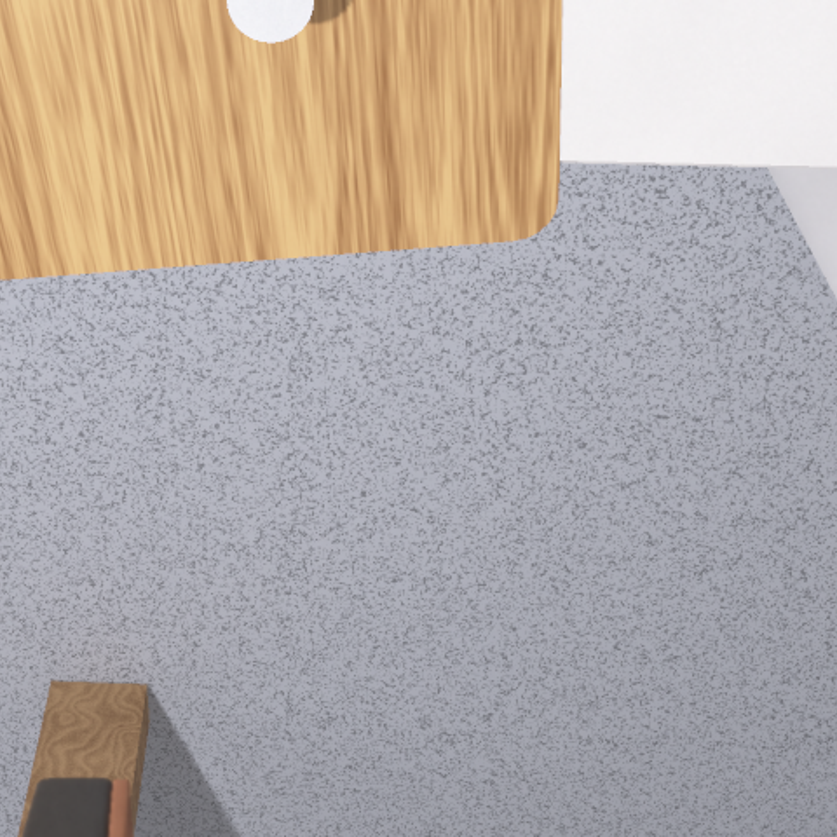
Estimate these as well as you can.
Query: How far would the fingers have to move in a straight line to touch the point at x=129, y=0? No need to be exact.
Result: about 16 in
